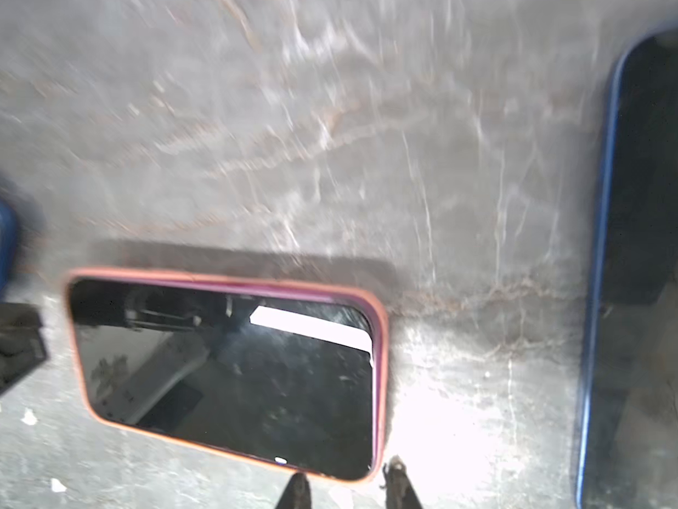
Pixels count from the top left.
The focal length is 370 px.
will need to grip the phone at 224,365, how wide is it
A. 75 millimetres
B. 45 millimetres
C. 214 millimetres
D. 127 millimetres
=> A.
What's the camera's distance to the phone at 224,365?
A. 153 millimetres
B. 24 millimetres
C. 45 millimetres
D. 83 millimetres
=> A.
